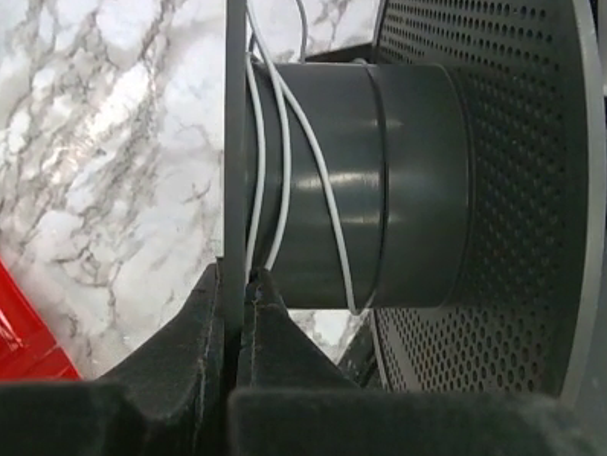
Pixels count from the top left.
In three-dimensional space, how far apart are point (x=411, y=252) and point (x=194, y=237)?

Around 35.7 cm, point to point.

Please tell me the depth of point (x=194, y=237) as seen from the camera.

The depth is 49.6 cm.

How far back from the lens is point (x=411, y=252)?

It's about 15.9 cm away.

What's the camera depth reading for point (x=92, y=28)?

47.7 cm, roughly.

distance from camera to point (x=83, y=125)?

Maybe 46.4 cm.

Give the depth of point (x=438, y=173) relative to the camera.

Approximately 15.6 cm.

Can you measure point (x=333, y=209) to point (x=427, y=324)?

Straight line: 5.2 cm.

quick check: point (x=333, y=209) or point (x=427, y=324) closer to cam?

Point (x=333, y=209).

